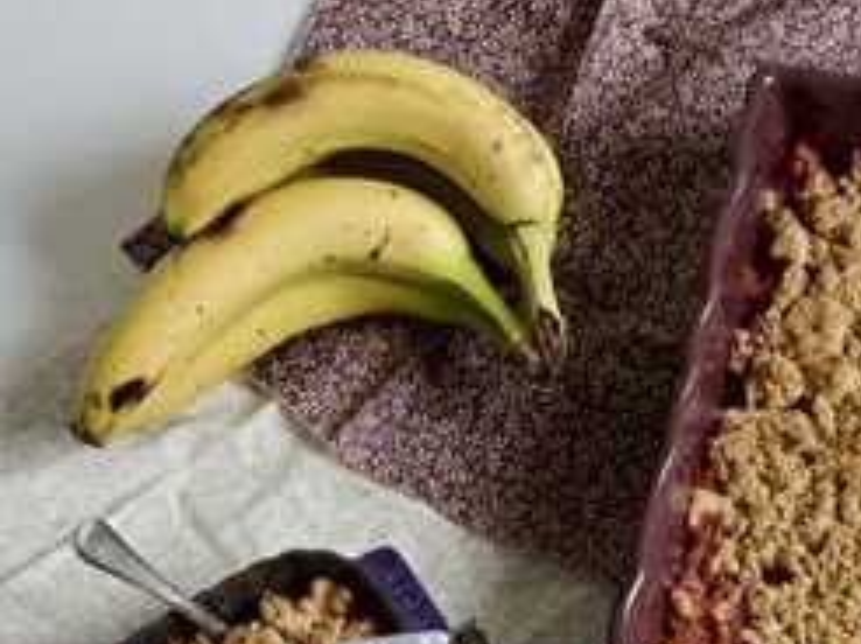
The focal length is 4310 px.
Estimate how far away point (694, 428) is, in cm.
156.7
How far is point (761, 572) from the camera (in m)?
1.557
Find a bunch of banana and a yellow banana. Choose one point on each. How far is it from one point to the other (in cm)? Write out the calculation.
Bunch of banana: pixel (334, 229), depth ≈ 157.5 cm
Yellow banana: pixel (281, 292), depth ≈ 160.1 cm
Gap across the image ≈ 3.1 cm
Depth gap = 160.1 - 157.5 = 2.6 cm
Total distance = √(gap across the image² + depth gap²) = √(3.1² + 2.6²) = 4.0 cm
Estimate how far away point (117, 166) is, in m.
1.654
